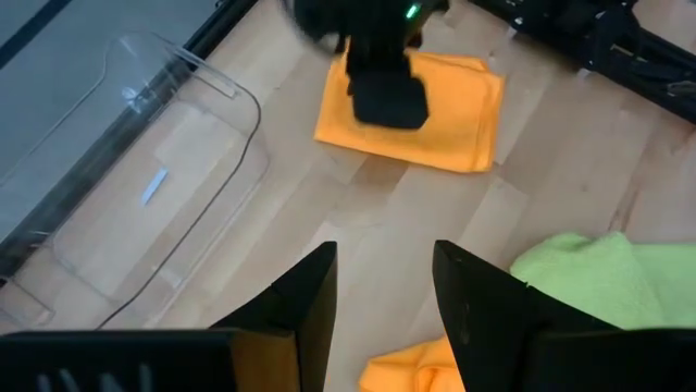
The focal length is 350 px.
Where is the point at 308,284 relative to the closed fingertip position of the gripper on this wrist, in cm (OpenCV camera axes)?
(-1.9, -0.1, -3.4)

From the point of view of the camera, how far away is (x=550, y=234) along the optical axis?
40.4 cm

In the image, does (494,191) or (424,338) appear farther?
(494,191)

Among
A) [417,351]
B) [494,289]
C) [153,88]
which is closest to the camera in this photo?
[494,289]

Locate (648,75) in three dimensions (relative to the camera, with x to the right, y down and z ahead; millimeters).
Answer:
(367, -153, 430)

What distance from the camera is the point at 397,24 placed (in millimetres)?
277

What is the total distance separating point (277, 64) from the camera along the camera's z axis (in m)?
0.443

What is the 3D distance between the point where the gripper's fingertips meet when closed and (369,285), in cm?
28.3

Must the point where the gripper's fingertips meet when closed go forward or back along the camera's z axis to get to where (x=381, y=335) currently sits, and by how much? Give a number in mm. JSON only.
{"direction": "forward", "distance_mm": 261}

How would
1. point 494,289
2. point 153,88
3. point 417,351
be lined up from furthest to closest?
point 153,88, point 417,351, point 494,289

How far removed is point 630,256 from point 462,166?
19.6 cm

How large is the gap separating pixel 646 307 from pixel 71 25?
1804 millimetres

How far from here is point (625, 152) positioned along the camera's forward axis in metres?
0.432

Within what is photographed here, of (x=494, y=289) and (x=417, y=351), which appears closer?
(x=494, y=289)

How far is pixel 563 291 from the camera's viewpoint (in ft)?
1.203

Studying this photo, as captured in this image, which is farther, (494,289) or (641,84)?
(641,84)

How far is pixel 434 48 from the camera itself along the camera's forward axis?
460 mm

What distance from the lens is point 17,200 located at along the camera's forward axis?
0.375m

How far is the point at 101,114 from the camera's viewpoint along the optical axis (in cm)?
40.1

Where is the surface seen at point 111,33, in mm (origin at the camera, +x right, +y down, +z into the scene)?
(-883, -612, 1282)

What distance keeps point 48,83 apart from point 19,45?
0.233 meters

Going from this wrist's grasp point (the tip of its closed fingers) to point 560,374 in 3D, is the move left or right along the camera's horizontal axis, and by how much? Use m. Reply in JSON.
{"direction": "right", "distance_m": 0.019}

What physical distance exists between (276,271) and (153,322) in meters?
0.136

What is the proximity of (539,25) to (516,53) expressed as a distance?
0.042 metres

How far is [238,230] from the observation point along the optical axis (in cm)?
39.1

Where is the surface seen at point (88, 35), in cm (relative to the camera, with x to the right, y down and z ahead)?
(-97.1, -60.6, 128.7)

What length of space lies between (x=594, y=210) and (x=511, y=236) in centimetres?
10.8
